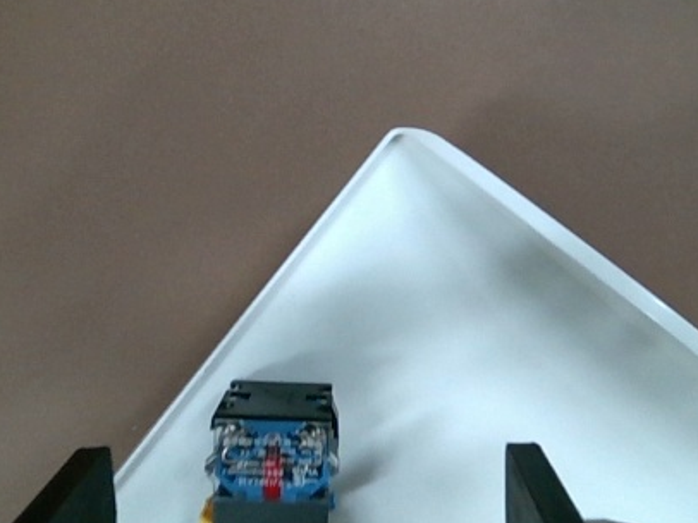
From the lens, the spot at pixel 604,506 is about twenty-two centimetres away.
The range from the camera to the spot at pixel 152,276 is twenty-eight centimetres.
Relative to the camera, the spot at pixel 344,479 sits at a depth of twenty-two centimetres.
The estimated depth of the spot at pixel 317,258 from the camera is twenty-one centimetres.
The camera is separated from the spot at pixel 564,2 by twenty-six centimetres.
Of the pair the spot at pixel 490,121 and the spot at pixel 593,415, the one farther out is the spot at pixel 490,121.
